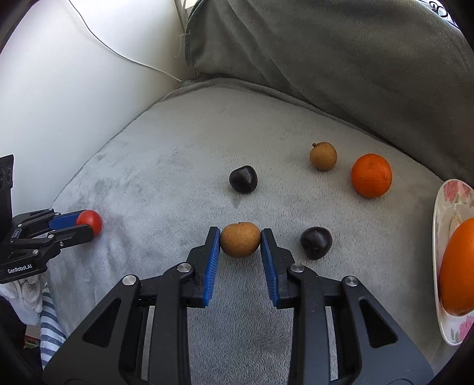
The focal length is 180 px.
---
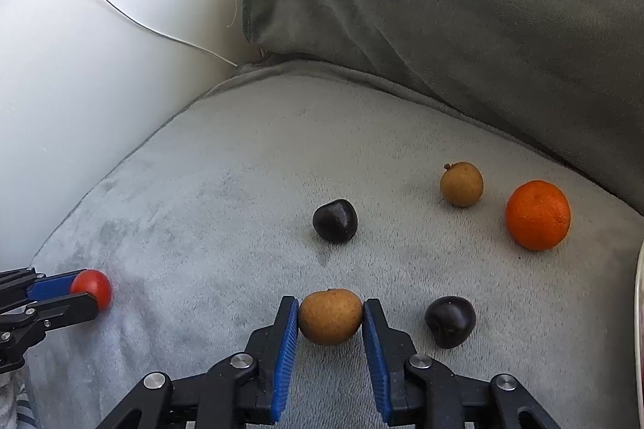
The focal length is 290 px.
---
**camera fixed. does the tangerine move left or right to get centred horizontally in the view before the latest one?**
left

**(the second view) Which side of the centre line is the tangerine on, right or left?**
right

